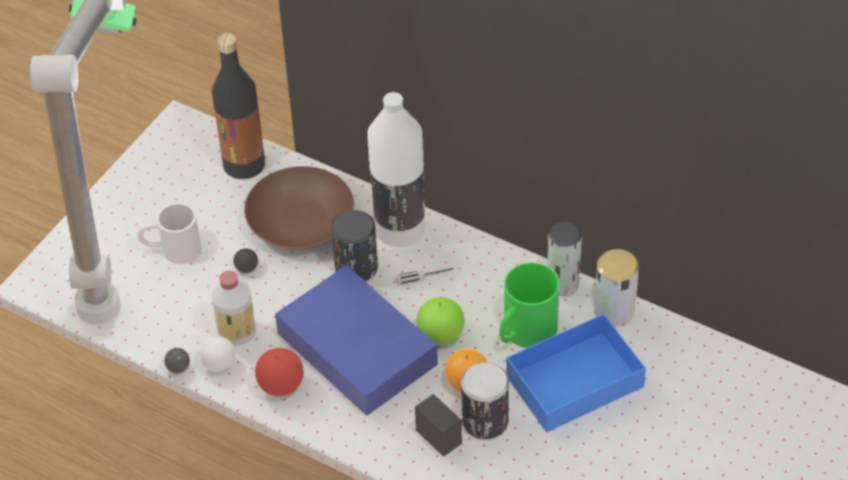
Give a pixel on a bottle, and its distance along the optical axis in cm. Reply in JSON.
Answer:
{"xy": [233, 309], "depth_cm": 321.7}

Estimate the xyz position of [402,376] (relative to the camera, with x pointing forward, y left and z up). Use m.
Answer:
(3.192, 0.034, -0.216)

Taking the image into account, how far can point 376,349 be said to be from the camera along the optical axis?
3.206m

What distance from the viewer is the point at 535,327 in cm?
322.6

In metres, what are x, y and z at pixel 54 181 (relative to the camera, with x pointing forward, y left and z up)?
(4.659, 0.855, 0.135)

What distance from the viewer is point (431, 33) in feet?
12.214

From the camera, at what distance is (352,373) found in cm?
317.6

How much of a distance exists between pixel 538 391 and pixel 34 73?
93.0 cm

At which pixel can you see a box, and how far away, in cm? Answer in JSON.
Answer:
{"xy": [438, 425], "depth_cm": 309.3}

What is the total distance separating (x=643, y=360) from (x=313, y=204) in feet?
2.119

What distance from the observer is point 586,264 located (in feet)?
12.978

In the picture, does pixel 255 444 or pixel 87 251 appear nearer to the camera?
pixel 87 251

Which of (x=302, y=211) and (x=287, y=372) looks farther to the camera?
(x=302, y=211)

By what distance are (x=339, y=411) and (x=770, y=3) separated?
3.112 ft

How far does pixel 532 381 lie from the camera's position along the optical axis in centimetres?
322.0

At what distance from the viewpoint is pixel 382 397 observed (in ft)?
10.454

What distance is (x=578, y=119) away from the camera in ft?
12.039

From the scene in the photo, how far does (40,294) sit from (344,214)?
20.88 inches
